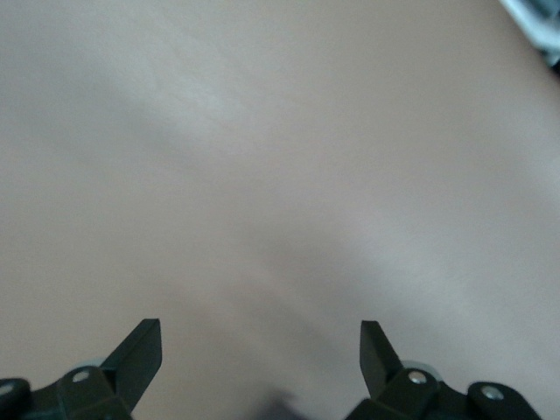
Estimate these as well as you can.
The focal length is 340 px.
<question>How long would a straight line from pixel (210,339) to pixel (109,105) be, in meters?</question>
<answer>That's roughly 0.29 m.</answer>
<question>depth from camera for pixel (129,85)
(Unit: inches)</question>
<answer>Maybe 14 in.</answer>
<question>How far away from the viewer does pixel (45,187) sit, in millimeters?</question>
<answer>Pixel (45,187) sits about 369 mm away.</answer>
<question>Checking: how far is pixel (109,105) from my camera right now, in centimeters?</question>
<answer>That's 36 cm.</answer>
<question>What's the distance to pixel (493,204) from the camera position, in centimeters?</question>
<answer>About 39 cm from the camera.</answer>
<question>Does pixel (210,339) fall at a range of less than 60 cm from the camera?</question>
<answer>yes</answer>
